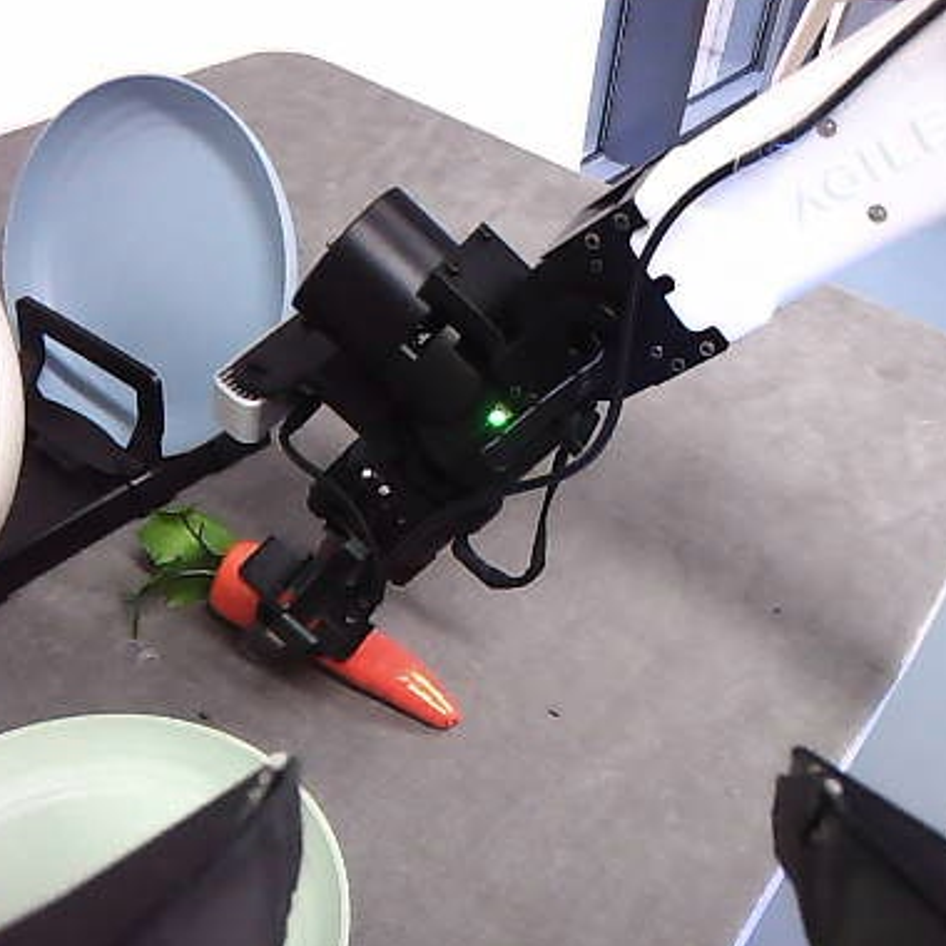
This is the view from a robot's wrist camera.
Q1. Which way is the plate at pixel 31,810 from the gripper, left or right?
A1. left

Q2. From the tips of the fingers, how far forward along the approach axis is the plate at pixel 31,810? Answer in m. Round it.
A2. 0.29 metres

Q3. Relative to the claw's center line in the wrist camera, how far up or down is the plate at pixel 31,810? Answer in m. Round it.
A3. down 0.19 metres

